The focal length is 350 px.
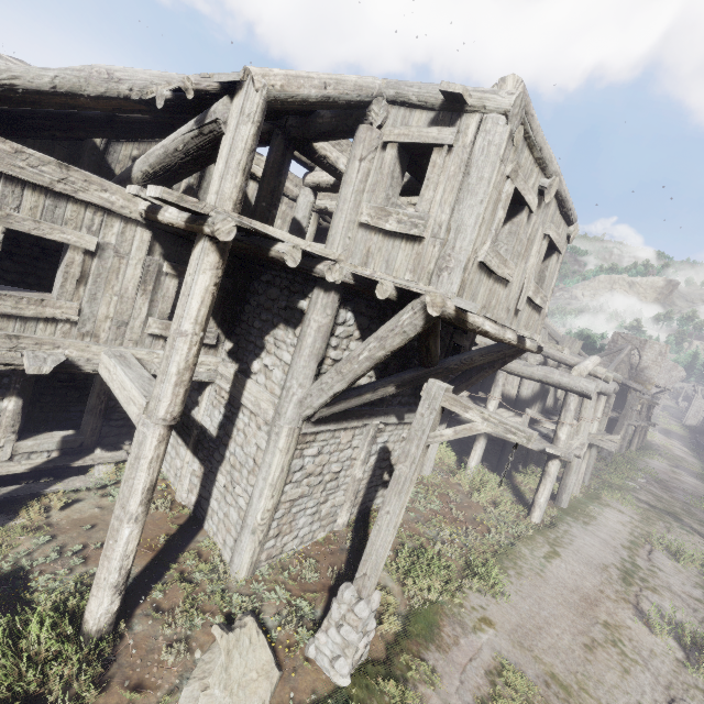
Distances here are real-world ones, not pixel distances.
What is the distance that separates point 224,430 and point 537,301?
23.4ft

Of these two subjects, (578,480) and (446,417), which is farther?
(578,480)

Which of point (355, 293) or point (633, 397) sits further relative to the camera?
point (633, 397)

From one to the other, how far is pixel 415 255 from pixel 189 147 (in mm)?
3504

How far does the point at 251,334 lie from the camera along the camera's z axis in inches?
290

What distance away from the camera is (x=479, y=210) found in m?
4.68

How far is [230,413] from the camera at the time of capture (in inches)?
295

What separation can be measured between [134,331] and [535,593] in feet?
33.3

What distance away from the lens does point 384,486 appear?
32.0 feet

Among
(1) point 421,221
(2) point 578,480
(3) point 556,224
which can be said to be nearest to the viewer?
(1) point 421,221

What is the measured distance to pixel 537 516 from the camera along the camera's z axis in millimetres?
11500

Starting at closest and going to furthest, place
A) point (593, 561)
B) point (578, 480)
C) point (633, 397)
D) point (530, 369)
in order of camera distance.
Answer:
1. point (593, 561)
2. point (530, 369)
3. point (578, 480)
4. point (633, 397)

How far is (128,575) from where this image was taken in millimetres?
5145

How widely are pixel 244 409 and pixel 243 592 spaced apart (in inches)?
131

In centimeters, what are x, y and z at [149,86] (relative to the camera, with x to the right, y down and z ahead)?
(-312, -408, 541)

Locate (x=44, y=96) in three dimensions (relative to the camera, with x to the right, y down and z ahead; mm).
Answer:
(-4128, -3434, 4727)

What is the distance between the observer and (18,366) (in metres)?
5.46

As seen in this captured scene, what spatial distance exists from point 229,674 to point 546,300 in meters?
8.70

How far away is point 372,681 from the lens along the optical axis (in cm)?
531

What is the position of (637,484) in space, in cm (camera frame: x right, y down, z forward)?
(1547, 718, 1908)

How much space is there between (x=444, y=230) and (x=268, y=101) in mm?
2818

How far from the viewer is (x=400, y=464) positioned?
5.27m

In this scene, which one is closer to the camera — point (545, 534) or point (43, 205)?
point (43, 205)
